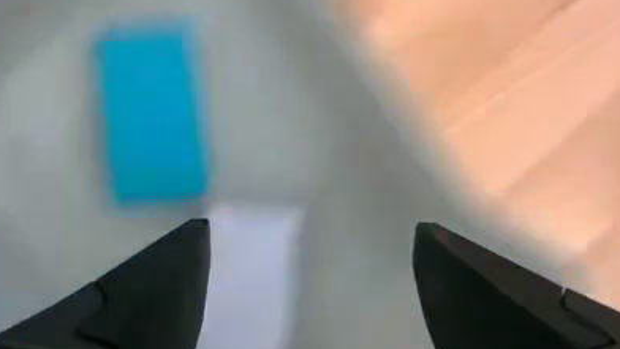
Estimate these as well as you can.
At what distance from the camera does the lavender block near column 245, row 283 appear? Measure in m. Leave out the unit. 0.204
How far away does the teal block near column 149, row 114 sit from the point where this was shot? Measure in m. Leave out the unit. 0.172
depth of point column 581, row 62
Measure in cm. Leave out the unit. 24.6
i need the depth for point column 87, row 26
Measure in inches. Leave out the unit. 7.2
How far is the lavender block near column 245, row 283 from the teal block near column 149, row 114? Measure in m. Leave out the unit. 0.077
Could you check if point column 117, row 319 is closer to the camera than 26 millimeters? no
